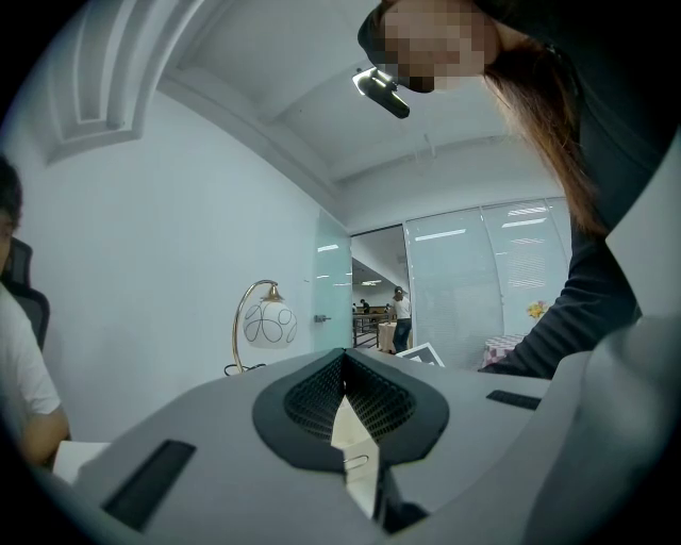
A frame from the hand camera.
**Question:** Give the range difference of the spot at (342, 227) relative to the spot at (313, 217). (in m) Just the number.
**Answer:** 0.55

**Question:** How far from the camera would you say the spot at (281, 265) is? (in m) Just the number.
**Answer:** 1.40

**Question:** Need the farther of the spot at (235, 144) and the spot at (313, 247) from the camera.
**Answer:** spot at (313, 247)

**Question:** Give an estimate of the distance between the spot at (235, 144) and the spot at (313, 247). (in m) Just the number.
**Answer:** 1.31

